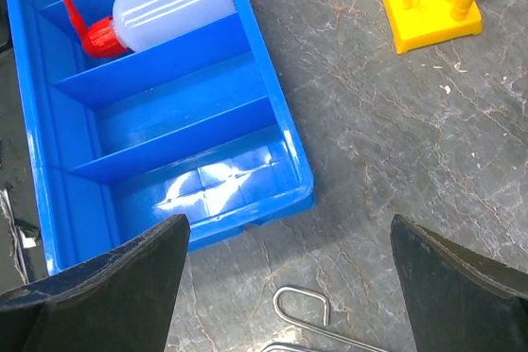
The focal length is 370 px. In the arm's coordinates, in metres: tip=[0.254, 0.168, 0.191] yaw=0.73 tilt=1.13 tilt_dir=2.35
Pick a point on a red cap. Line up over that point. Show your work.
Red cap: pixel (100, 43)
Where the gripper would land: (314, 252)
Offset right in the picture ≈ -0.194 m
Offset up in the picture ≈ 0.194 m
Picture right, in the arm's axes = (cos(yaw), sin(yaw)) = (cos(0.73), sin(0.73)) = (0.745, 0.667)
Picture up, in the arm's axes = (-sin(yaw), cos(yaw)) = (-0.667, 0.745)
Move = offset right × picture right + offset up × picture up = -0.194 × (0.745, 0.667) + 0.194 × (-0.667, 0.745) = (-0.274, 0.015) m
Target = tip + move = (0.254, 0.168) + (-0.274, 0.015) = (-0.020, 0.183) m
Distance to move = √((-0.274)² + 0.015²) = 0.274 m
Lined up before the move (within 0.02 m)? 0.274 ≥ 0.02, so no
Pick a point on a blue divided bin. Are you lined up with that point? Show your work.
Blue divided bin: pixel (140, 155)
Where the gripper would land: (314, 252)
Offset right in the picture ≈ -0.146 m
Offset up in the picture ≈ 0.081 m
Picture right, in the arm's axes = (cos(yaw), sin(yaw)) = (cos(0.73), sin(0.73)) = (0.745, 0.667)
Picture up, in the arm's axes = (-sin(yaw), cos(yaw)) = (-0.667, 0.745)
Move = offset right × picture right + offset up × picture up = -0.146 × (0.745, 0.667) + 0.081 × (-0.667, 0.745) = (-0.163, -0.037) m
Target = tip + move = (0.254, 0.168) + (-0.163, -0.037) = (0.091, 0.131) m
Distance to move = √((-0.163)² + (-0.037)²) = 0.167 m
Lined up (within 0.02 m)? 0.167 ≥ 0.02, so no
